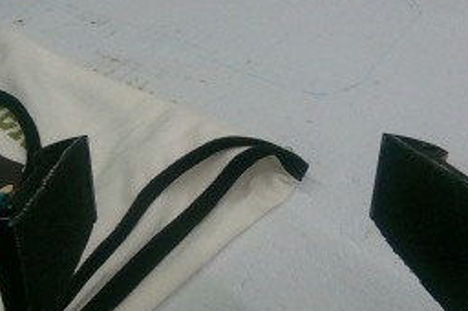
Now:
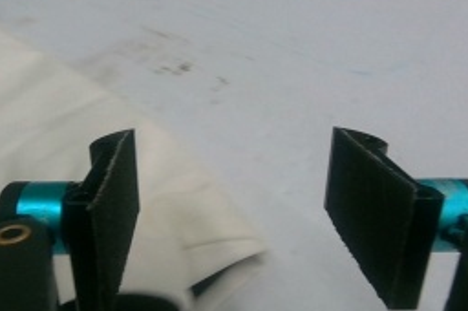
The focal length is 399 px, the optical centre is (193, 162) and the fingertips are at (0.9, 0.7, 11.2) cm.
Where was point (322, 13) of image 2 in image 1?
[277, 36]
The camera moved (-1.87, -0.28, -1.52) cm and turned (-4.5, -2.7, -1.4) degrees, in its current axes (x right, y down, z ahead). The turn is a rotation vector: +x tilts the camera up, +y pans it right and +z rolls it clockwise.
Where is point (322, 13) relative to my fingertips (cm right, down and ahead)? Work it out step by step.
Same point in image 1: (277, 36)
Lens distortion: small
Without the rotation = (277, 36) rotated by (4.5, 2.7, 1.4) degrees = (303, 1)
Parallax in x = 303 - 322 = -19 px
Pixels from centre = 303 - 193 = 110 px
Depth = (focal length * move right - pixels from centre * move ahead) / parallax = (399 * (-1.87) - 110 * (-1.52)) / (-19) = (-746.13 - (-167.2)) / (-19) = -578.93 / (-19) = 30.5 cm
Right of the camera = (x - centre x) * depth / focal length = (322 - 193) * 30.5 / 399 = 9.9 cm
Down from the camera = (y - centre y) * depth / focal length = (13 - 162) * 30.5 / 399 = -11.4 cm
Offset = (right, down, depth) - fingertips = (9.9, -11.4, 30.5) - (0.9, 0.7, 11.2) = (9.0, -12.1, 19.3) cm
Between the fingers? no
